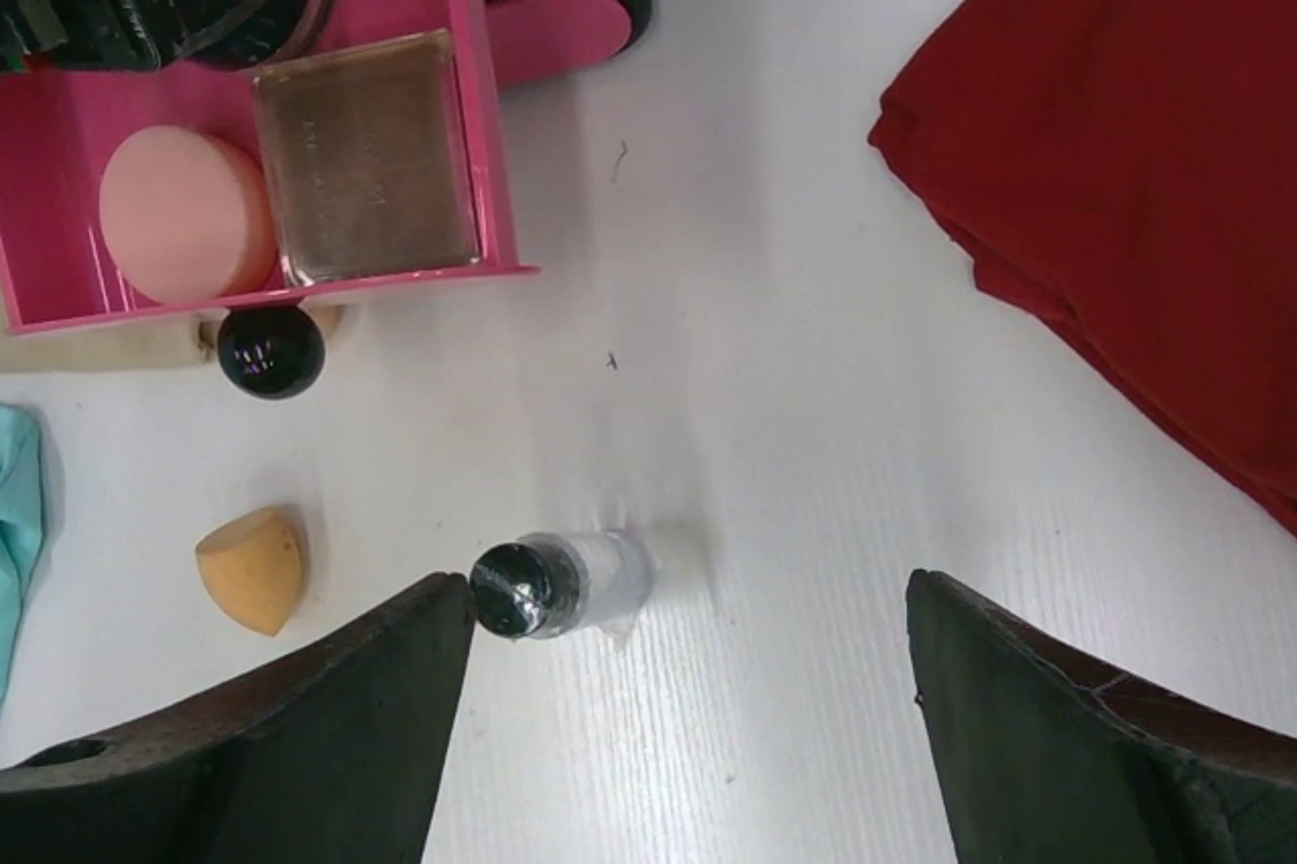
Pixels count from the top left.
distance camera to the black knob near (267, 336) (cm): 25.9
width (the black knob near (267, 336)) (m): 0.030
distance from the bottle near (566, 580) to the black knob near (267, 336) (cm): 11.5
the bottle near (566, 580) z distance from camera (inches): 10.8
